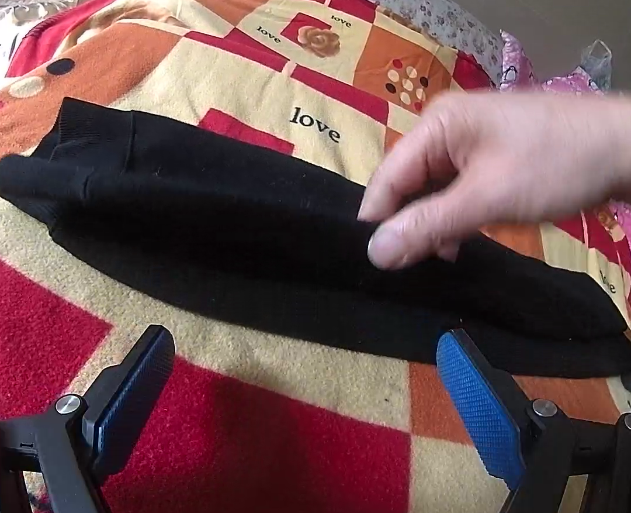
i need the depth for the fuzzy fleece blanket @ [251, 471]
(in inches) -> ~4.3 inches
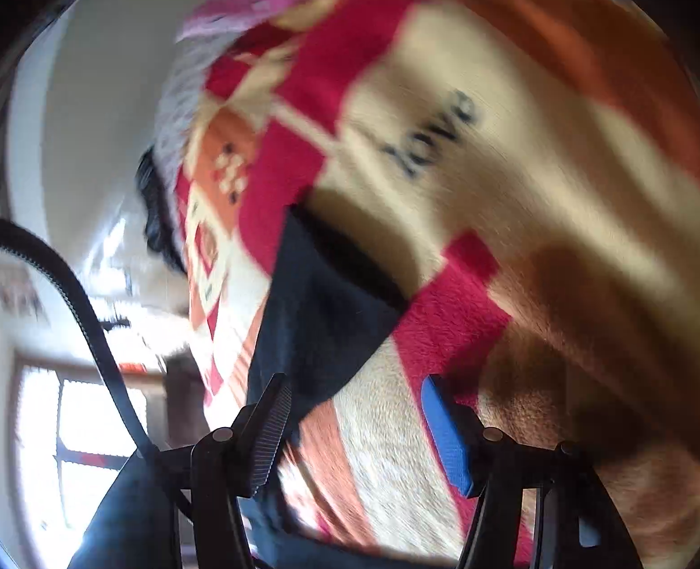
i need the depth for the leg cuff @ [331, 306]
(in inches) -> ~6.3 inches
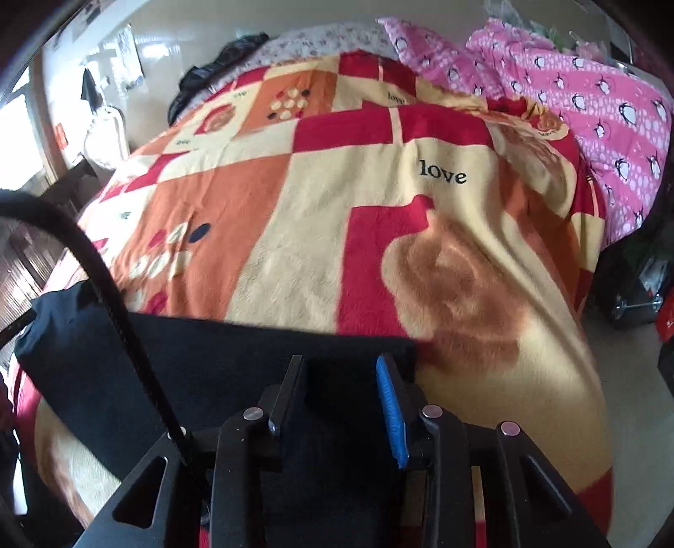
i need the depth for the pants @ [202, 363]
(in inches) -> ~5.2 inches
